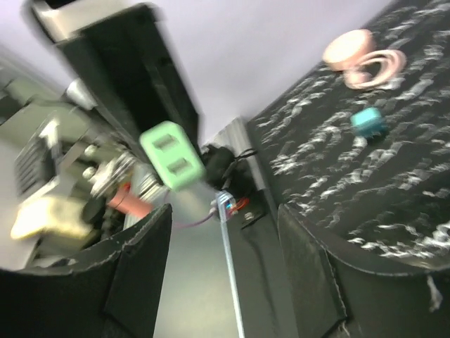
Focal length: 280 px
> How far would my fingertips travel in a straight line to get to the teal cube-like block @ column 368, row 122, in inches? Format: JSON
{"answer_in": 17.1}
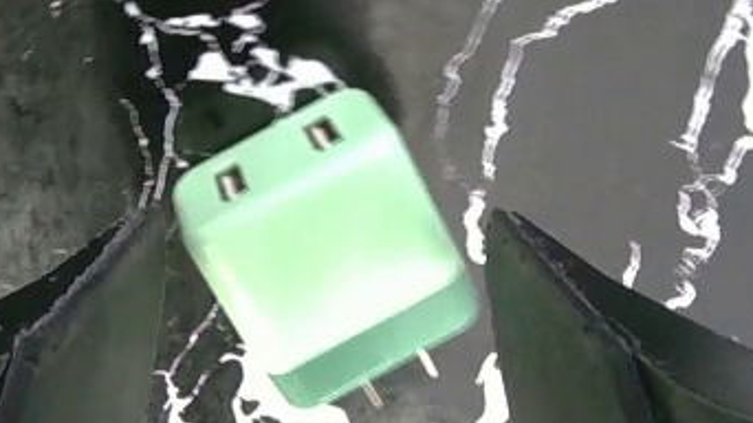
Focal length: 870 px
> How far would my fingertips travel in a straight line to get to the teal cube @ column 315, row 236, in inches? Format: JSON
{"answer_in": 0.2}
